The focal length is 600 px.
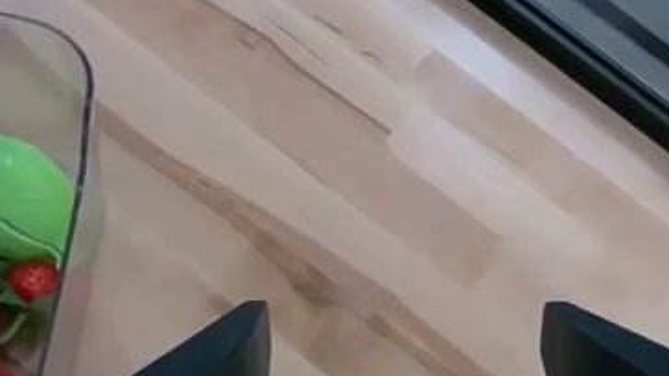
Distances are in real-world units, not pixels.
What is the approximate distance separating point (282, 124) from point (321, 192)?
4.9 cm

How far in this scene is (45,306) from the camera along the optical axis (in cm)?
27.3

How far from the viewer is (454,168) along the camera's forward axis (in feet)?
1.239

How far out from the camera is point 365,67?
39.5 cm

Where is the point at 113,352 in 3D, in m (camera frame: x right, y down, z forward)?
(-0.109, 0.082, 0.299)

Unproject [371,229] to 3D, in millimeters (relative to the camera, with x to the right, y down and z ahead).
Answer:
(22, 24, 351)

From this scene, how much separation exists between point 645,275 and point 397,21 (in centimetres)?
23.6

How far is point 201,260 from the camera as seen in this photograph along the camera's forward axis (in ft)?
1.069

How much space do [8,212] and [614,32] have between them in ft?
5.724

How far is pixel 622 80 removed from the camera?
0.414 metres

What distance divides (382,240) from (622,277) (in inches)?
6.25

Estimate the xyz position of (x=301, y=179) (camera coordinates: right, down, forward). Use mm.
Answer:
(-19, -5, 355)

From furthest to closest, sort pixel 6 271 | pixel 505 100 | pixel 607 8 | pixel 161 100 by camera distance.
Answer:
pixel 607 8 > pixel 505 100 > pixel 161 100 > pixel 6 271

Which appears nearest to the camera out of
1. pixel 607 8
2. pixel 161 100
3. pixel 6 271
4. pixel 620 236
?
pixel 6 271

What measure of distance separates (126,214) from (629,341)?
289 millimetres

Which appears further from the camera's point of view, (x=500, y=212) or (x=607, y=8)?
(x=607, y=8)

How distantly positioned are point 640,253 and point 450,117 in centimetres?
15.3

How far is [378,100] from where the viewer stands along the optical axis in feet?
1.267

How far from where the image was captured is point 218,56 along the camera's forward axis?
37.7 centimetres

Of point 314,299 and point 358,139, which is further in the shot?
point 358,139

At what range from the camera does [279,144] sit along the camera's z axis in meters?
0.362

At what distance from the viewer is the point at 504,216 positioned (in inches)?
14.61

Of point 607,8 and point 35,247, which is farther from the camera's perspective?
point 607,8
